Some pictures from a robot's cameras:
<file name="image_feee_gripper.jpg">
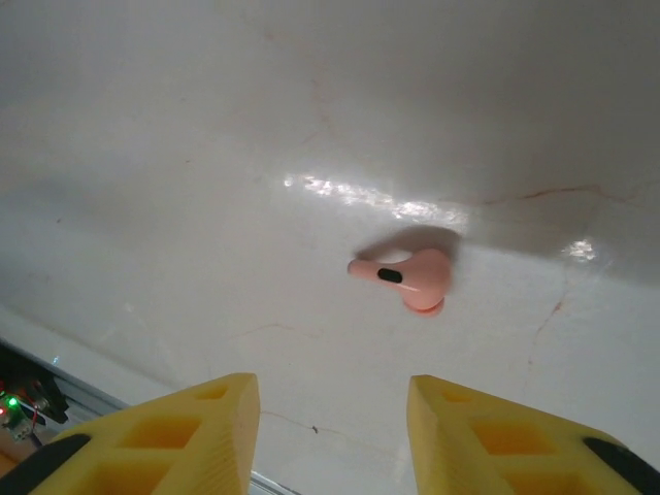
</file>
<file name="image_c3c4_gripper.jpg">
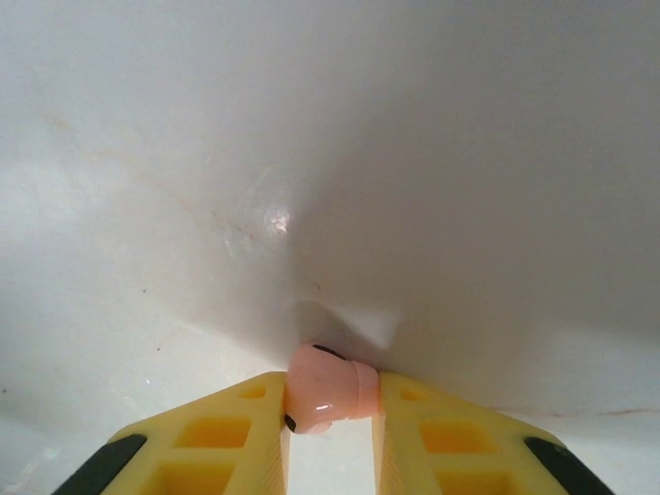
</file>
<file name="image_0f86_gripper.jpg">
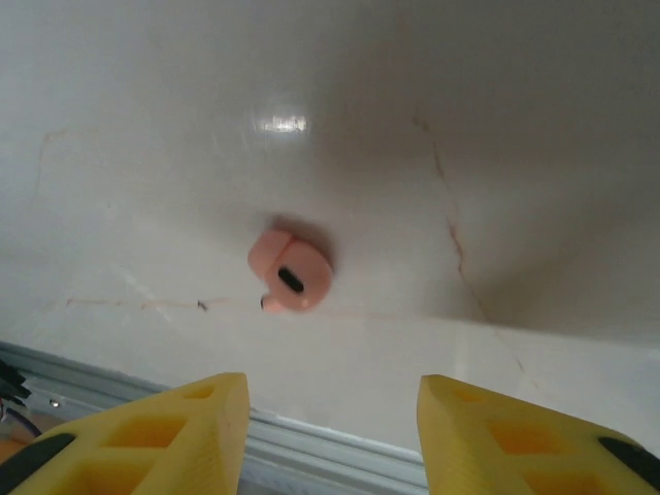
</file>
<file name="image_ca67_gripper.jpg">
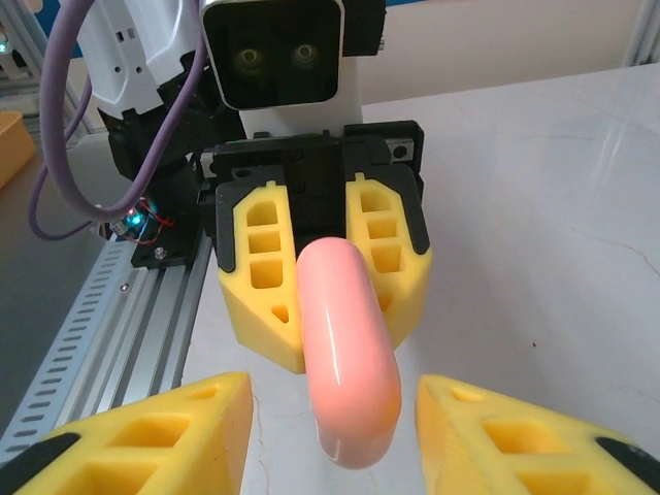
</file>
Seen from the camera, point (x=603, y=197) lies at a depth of 42.6 centimeters.
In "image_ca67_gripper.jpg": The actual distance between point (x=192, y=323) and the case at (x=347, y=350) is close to 31.6 centimeters.
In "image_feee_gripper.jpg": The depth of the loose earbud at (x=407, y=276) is 10.9 centimeters.
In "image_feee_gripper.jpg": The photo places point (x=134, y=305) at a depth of 20.9 centimeters.
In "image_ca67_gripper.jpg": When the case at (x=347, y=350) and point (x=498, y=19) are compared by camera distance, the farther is point (x=498, y=19).
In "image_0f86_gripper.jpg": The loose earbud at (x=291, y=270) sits 9.2 centimeters from the camera.
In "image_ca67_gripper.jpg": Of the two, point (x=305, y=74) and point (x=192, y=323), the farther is point (x=192, y=323).
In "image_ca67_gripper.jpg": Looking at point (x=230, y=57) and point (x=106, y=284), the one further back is point (x=106, y=284).
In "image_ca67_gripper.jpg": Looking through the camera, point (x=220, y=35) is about 12.2 centimeters away.
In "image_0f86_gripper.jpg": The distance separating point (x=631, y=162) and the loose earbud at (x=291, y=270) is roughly 6.6 centimeters.
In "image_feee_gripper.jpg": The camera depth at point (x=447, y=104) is 9.5 centimeters.
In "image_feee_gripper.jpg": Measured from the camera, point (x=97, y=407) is 32.9 centimeters away.
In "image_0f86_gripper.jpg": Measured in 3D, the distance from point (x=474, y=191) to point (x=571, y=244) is 2.1 centimeters.
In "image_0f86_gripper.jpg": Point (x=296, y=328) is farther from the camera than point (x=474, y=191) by 5.4 centimeters.
